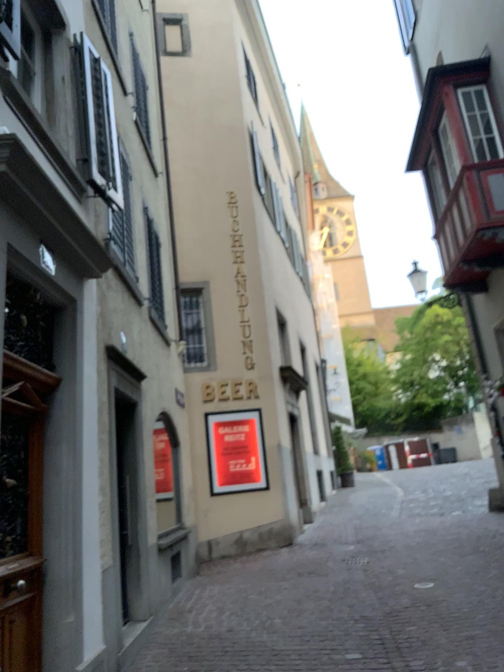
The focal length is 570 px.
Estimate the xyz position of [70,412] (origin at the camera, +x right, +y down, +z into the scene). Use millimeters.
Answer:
(-1147, 491, 3559)

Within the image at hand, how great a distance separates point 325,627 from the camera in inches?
187

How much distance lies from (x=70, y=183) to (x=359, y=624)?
4148mm

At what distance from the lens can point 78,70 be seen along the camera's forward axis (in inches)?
173

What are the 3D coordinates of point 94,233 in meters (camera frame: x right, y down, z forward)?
(-1.14, -0.72, 4.05)

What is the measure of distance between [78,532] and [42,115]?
2869mm

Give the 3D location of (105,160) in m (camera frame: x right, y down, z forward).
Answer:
(-1.16, -1.37, 4.43)

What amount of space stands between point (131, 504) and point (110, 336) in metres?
1.46

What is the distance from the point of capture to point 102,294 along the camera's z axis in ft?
14.4

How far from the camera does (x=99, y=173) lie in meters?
4.33

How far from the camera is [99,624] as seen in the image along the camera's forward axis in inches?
144

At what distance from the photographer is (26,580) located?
2.95m

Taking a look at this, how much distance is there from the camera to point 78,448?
356cm

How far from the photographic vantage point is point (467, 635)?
4.29m

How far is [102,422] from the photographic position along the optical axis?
161 inches
